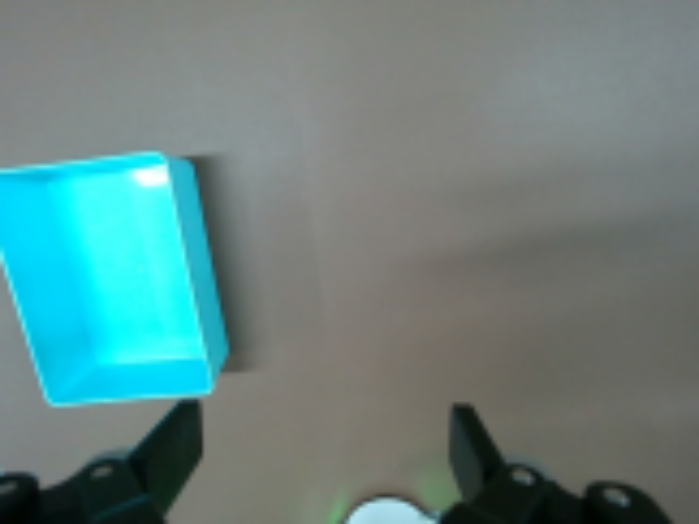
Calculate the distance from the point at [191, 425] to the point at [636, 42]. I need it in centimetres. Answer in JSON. {"answer_cm": 67.6}
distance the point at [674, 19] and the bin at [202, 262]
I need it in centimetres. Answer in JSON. {"answer_cm": 69.4}
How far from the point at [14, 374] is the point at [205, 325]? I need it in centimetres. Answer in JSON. {"answer_cm": 38.9}
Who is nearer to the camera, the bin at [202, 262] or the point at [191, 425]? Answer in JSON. {"answer": "point at [191, 425]"}
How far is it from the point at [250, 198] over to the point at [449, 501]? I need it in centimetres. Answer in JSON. {"answer_cm": 60.5}
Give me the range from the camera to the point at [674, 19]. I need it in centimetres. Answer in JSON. {"answer_cm": 53.6}
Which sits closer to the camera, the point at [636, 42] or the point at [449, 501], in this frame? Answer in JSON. {"answer": "point at [636, 42]"}
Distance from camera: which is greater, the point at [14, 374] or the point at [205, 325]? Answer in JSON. {"answer": "point at [14, 374]"}
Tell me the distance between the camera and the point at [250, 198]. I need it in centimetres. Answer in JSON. {"answer_cm": 60.8}
